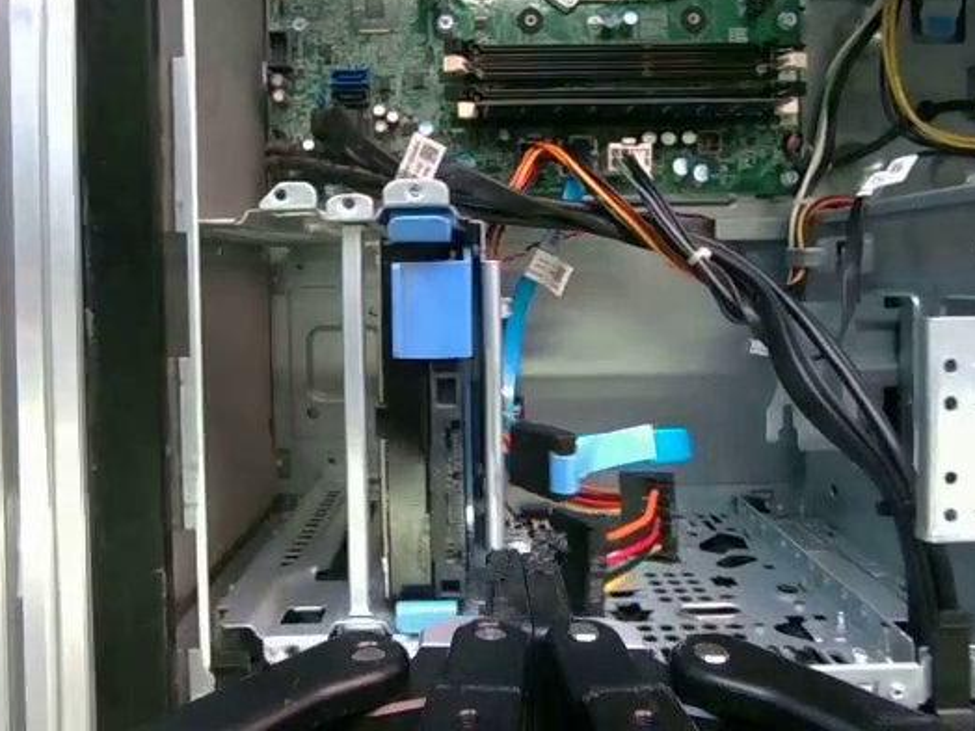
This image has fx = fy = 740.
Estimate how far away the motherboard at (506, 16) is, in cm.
33.6
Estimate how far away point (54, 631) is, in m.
0.364
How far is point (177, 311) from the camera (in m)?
0.186
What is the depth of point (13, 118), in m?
0.353
